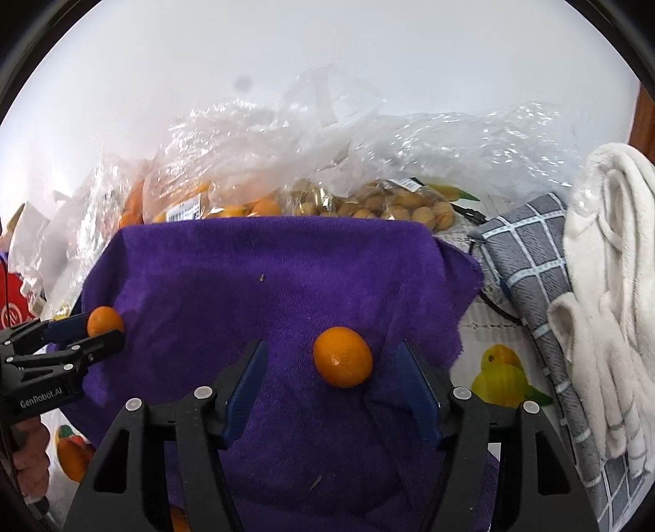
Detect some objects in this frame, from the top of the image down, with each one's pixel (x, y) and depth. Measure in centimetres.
clear plastic bag: [526, 152], 12.2 cm
clear plastic bag: [217, 159], 21.8 cm
purple cloth: [311, 454], 11.6 cm

